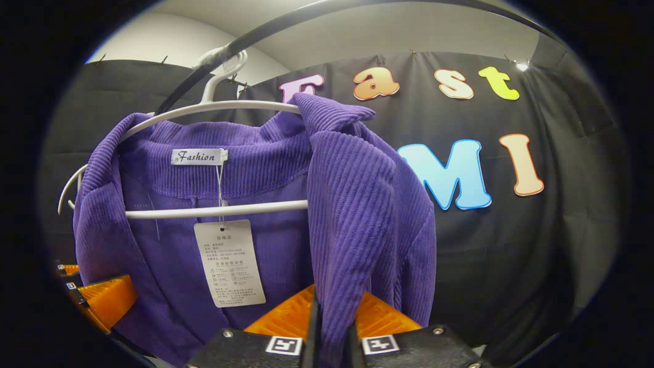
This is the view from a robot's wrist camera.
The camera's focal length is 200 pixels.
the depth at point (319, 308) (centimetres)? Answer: 9 centimetres
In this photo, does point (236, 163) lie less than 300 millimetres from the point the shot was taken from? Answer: Yep
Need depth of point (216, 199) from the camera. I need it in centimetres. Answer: 14 centimetres
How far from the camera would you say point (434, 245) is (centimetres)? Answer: 16 centimetres
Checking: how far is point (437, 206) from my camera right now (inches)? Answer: 25 inches
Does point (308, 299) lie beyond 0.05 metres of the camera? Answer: Yep
